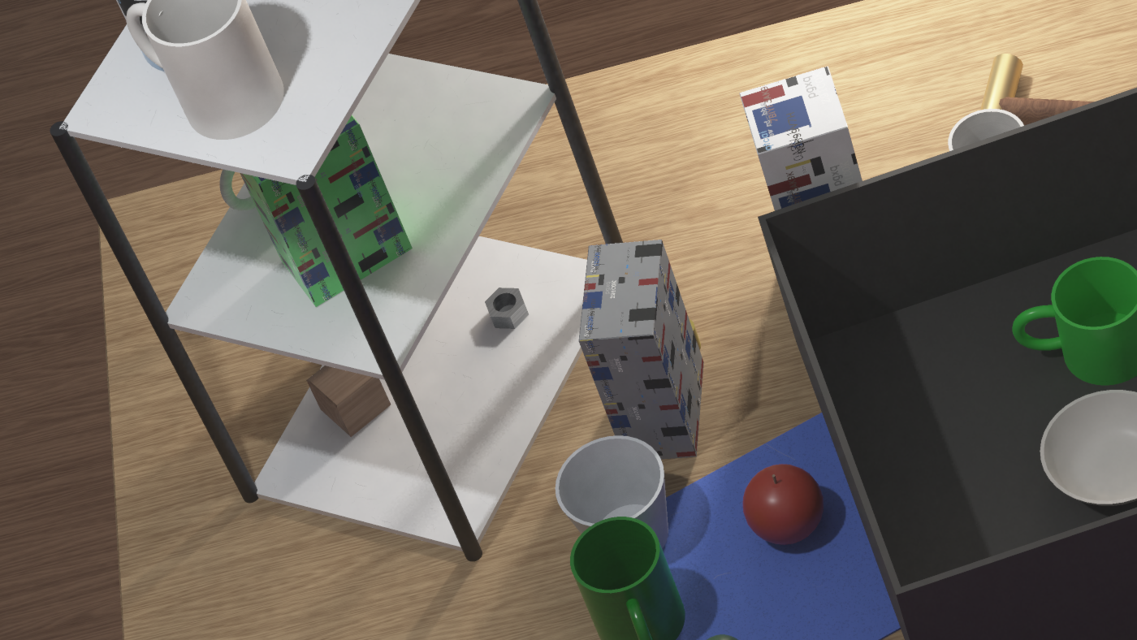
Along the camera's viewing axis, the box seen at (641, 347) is 2.94 metres out.
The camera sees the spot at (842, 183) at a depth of 3.02 metres.
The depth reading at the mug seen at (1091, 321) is 3.04 metres.
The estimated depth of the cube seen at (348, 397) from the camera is 3.12 metres.
